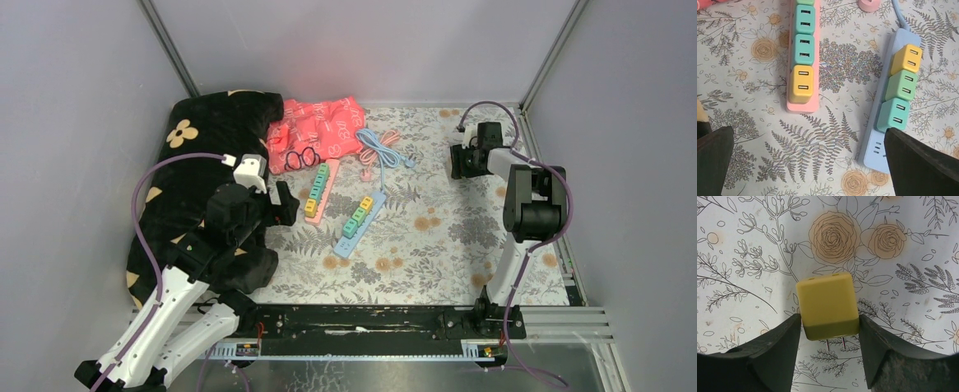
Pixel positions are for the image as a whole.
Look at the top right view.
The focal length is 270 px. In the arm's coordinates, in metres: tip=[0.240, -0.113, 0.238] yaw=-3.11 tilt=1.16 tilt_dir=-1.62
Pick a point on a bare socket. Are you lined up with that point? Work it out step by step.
Bare socket: at (875, 149)
Spot straight below the gripper: (779, 156)
Error right in the picture ≈ 0.131 m
Error up in the picture ≈ 0.010 m
Picture right, in the arm's axes = (cos(yaw), sin(yaw)) = (cos(-3.11), sin(-3.11)) = (-1.000, -0.032)
Picture up, in the arm's axes = (-sin(yaw), cos(yaw)) = (0.032, -1.000)
Move = error right * picture right + error up * picture up = 0.131 * (-1.000, -0.032) + 0.010 * (0.032, -1.000) = (-0.131, -0.014) m
Goal = tip + move = (0.240, -0.113) + (-0.131, -0.014) = (0.109, -0.127) m
Length of the move = sqrt((-0.131)^2 + (-0.014)^2) = 0.132 m
Lined up (within 0.02 m)? 0.132 >= 0.02, so no
